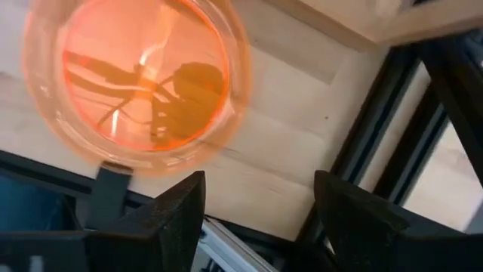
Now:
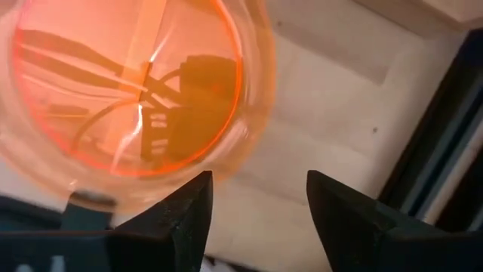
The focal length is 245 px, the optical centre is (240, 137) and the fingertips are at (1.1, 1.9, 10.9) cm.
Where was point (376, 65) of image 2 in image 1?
[326, 71]
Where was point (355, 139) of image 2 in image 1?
[313, 125]
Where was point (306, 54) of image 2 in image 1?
[276, 62]
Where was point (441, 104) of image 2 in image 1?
[373, 98]
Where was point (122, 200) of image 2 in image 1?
[139, 166]
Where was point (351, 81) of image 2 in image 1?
[309, 82]
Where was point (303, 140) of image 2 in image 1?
[275, 126]
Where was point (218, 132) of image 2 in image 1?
[208, 119]
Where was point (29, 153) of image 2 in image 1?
[76, 133]
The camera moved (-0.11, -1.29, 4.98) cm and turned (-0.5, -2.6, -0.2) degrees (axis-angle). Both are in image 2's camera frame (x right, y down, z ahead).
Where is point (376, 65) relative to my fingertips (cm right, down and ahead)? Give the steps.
Same point in image 1: (326, 71)
Lens distortion: small
With the camera's turn undone = (326, 71) rotated by (0.5, 2.6, 0.2) degrees = (339, 68)
Parallax in x = 339 - 376 = -37 px
Pixels from centre = 339 - 240 = 99 px
Depth = (focal length * move right - pixels from centre * move ahead) / parallax = (245 * (-0.11) - 99 * 4.98) / (-37) = (-26.95 - 493.02) / (-37) = -519.97 / (-37) = 14.1 cm
Right of the camera = (x - centre x) * depth / focal length = (376 - 240) * 14.1 / 245 = 7.8 cm
Down from the camera = (y - centre y) * depth / focal length = (65 - 137) * 14.1 / 245 = -4.1 cm
From the fingertips = (right, down, depth) - fingertips = (7.8, -4.1, 14.1) - (1.1, 1.9, 10.9) = (6.7, -6.0, 3.2) cm
Is that point where the fingertips would close? no
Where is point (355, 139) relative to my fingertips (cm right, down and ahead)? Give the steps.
Same point in image 1: (313, 125)
Lens distortion: small
With the camera's turn undone = (313, 125) rotated by (0.5, 2.6, 0.2) degrees = (325, 123)
Parallax in x = 325 - 355 = -30 px
Pixels from centre = 325 - 240 = 85 px
Depth = (focal length * move right - pixels from centre * move ahead) / parallax = (245 * (-0.11) - 85 * 4.98) / (-30) = (-26.95 - 423.3) / (-30) = -450.25 / (-30) = 15.0 cm
Right of the camera = (x - centre x) * depth / focal length = (355 - 240) * 15.0 / 245 = 7.0 cm
Down from the camera = (y - centre y) * depth / focal length = (139 - 137) * 15.0 / 245 = 0.1 cm
From the fingertips = (right, down, depth) - fingertips = (7.0, 0.1, 15.0) - (1.1, 1.9, 10.9) = (5.9, -1.8, 4.1) cm
Is that point where the fingertips would close? no
